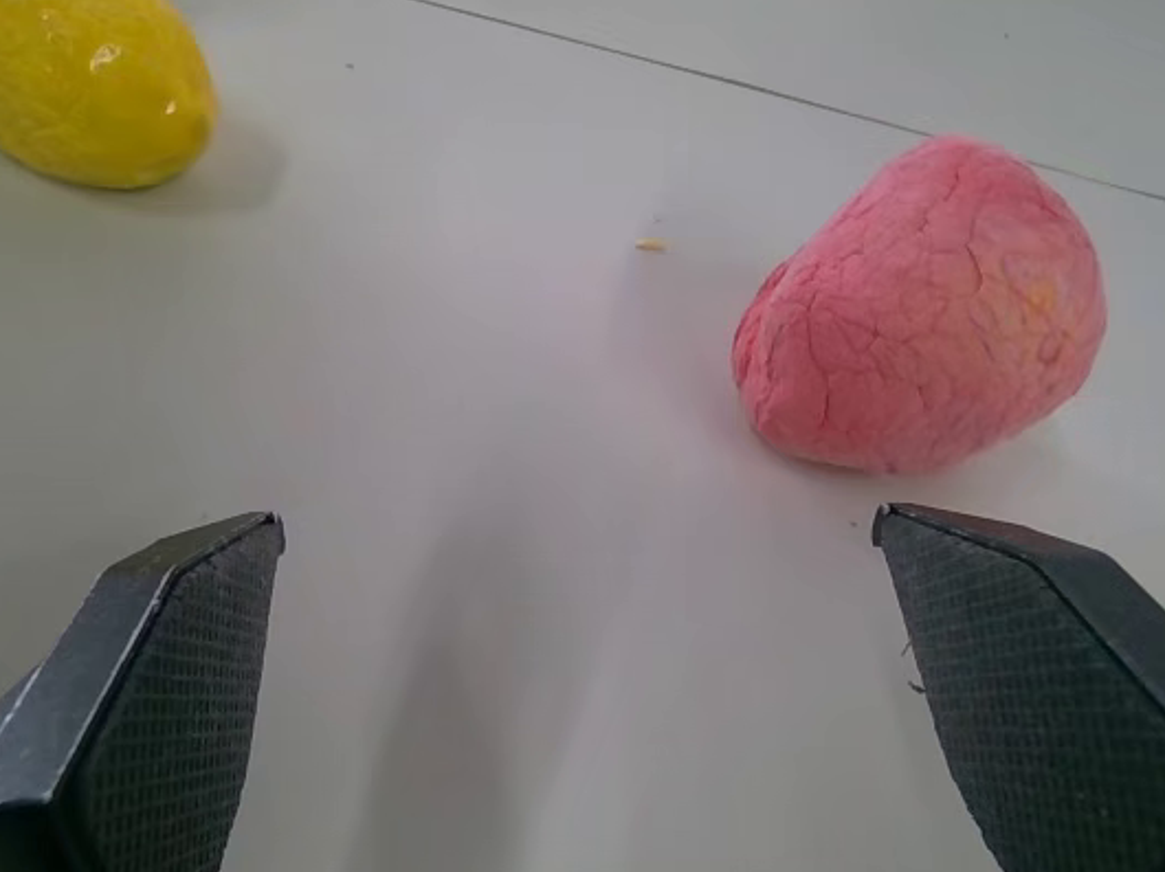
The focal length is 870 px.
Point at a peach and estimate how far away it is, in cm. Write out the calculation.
Location: (926, 308)
Opposite edges: (824, 225), (1018, 431)
Size in pixels = √((1018 - 824)² + (431 - 225)²) = 283 px
Real size ≈ 5.5 cm
Distance = focal length · real size / size in pixels = 870 · 5.5 / 283 = 16.9 cm
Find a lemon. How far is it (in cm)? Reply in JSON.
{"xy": [58, 73], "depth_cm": 18.1}
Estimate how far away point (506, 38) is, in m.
0.288
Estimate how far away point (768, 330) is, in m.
0.172
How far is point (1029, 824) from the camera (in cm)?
7.3
